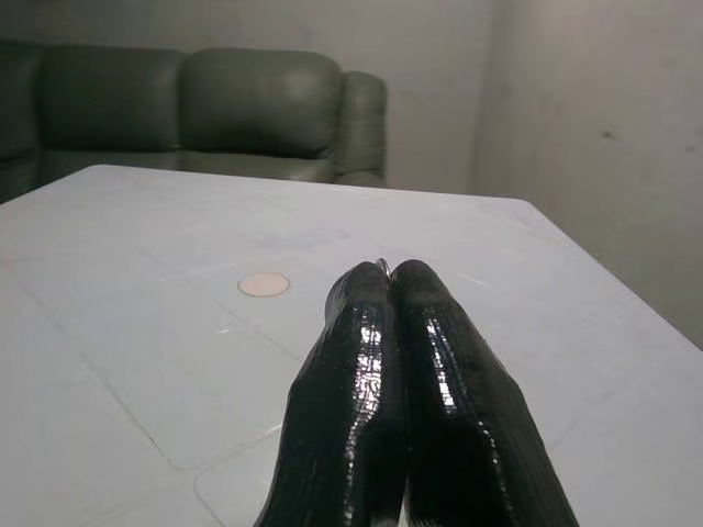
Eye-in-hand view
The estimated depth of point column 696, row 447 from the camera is 26.8 cm.
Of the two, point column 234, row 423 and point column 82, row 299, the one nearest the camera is point column 234, row 423.
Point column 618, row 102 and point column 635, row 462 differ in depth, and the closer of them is point column 635, row 462.
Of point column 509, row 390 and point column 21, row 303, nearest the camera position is point column 509, row 390.
